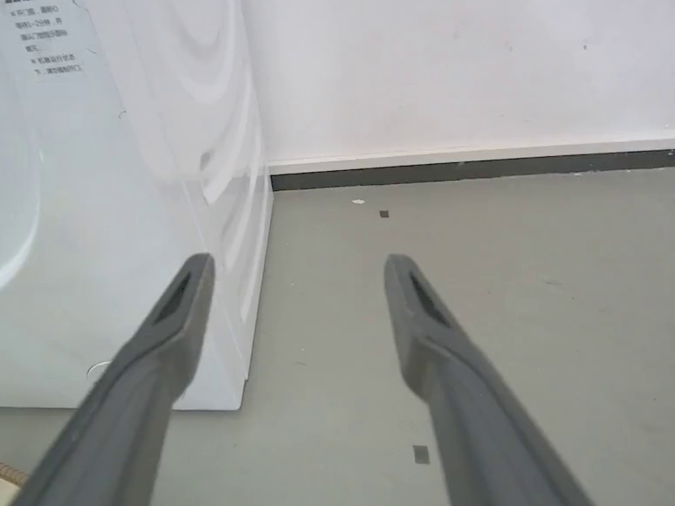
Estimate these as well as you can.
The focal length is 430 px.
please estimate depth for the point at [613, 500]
47.9 centimetres

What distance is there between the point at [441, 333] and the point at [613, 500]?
53.5 centimetres

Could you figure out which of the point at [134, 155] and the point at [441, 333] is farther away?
The point at [134, 155]

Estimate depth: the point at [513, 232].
79.2 centimetres

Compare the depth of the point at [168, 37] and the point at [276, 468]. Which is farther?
The point at [276, 468]

